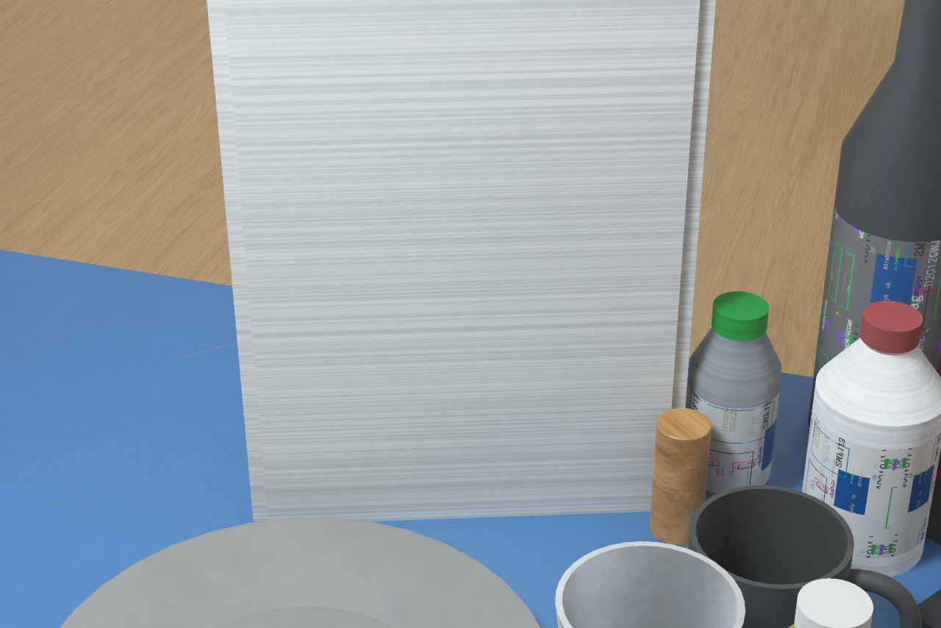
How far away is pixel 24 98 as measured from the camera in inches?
114.09

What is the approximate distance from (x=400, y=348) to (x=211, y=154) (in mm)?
1862

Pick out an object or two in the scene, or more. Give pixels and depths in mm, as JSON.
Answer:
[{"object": "cylinder", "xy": [678, 473], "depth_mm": 927}]

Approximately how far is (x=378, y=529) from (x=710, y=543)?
18.2cm

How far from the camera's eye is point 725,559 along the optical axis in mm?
885

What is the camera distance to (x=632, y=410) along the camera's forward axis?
3.091 feet

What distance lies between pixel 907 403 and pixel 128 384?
0.49 m

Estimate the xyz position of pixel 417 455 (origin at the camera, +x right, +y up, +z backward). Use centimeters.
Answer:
(-2.9, -7.8, -95.0)

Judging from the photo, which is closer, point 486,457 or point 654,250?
point 654,250

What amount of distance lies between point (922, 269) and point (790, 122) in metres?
1.91

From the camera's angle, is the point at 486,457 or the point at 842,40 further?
the point at 842,40

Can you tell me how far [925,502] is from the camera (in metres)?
0.92

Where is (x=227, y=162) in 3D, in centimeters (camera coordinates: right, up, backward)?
(-12.0, 7.5, -85.4)

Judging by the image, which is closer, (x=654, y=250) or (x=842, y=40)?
(x=654, y=250)

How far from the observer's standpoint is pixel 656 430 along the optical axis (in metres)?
0.93

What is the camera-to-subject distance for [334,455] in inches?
37.30

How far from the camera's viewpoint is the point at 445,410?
0.94 meters

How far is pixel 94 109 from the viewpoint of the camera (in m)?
2.86
